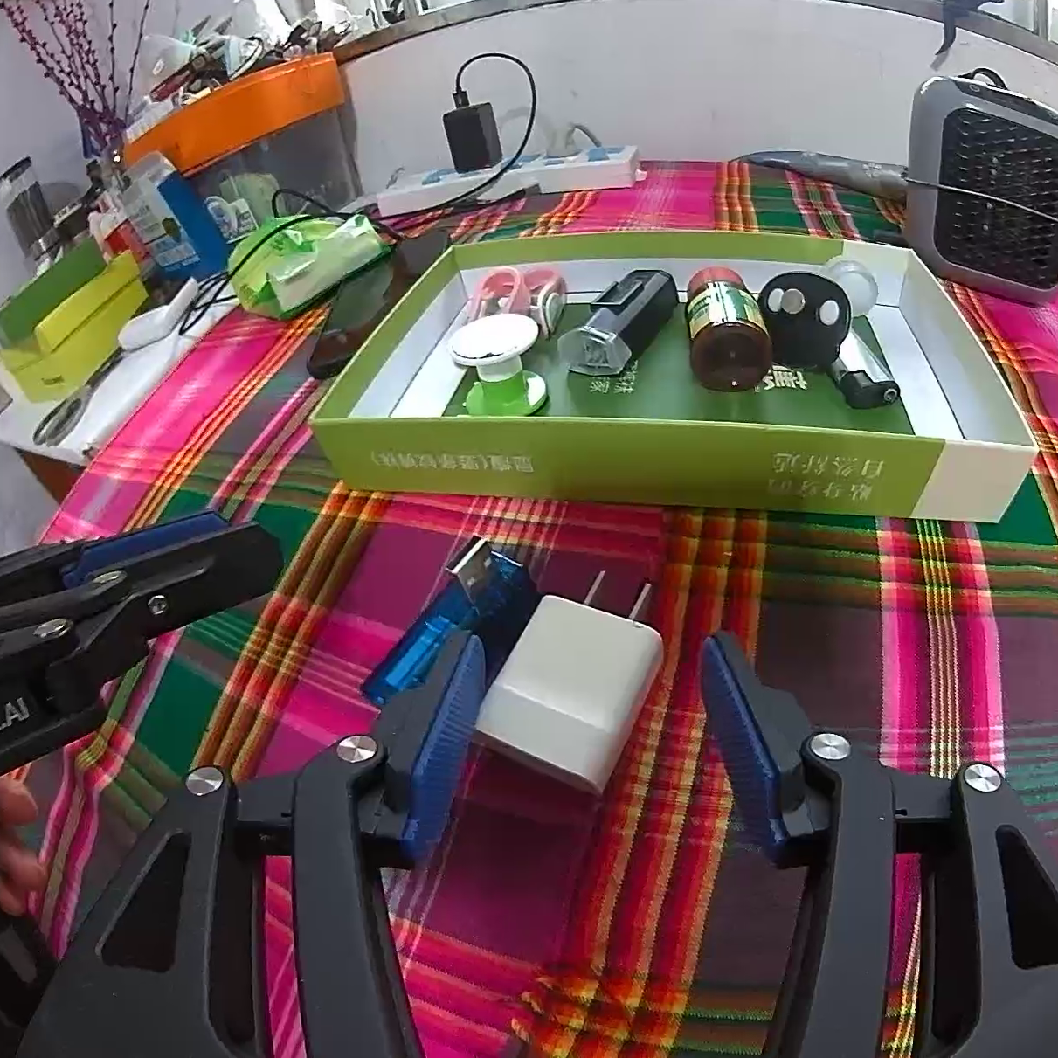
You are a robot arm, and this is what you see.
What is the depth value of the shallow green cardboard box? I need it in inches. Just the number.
6
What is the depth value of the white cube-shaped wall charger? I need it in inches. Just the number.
4
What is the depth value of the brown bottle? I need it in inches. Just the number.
7
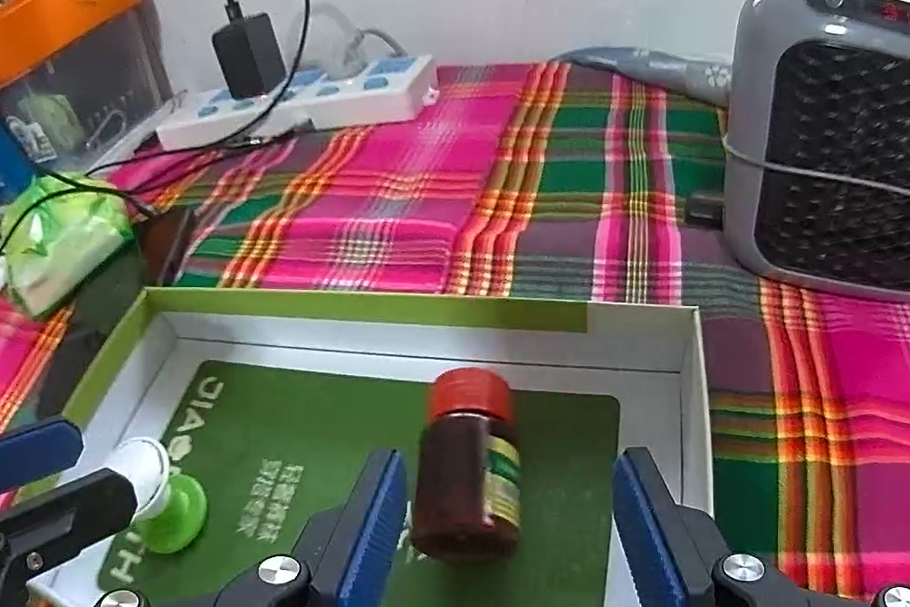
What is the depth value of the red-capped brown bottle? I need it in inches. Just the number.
6
